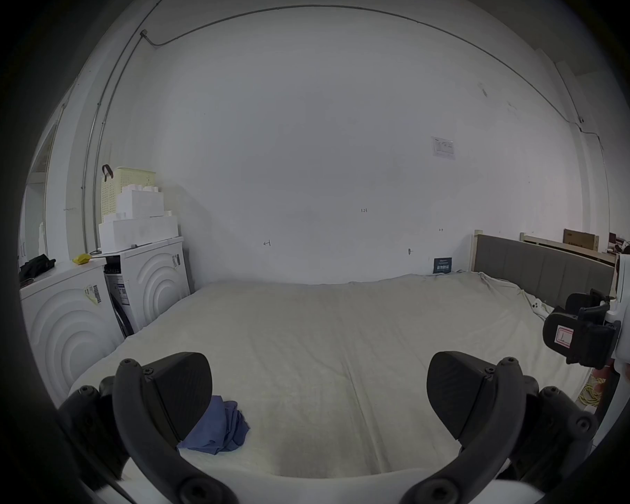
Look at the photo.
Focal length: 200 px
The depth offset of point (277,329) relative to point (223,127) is -44.2 cm.
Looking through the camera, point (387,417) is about 31.9 cm away.
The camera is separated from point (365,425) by 30.5 cm.
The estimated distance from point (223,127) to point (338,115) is 82.4 cm.
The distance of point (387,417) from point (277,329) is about 50.0 cm.
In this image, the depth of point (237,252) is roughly 130.1 cm.
